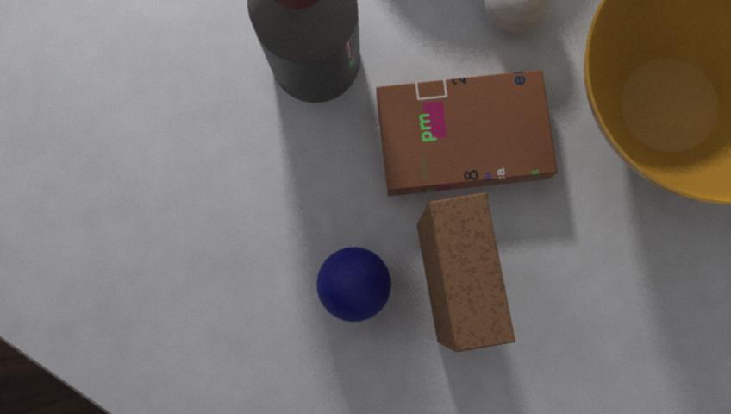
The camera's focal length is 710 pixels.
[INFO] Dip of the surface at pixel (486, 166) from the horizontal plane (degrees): 0
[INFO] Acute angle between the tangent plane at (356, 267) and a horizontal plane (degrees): 24
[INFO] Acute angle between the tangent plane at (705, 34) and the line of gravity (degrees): 39
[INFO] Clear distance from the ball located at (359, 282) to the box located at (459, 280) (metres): 0.02
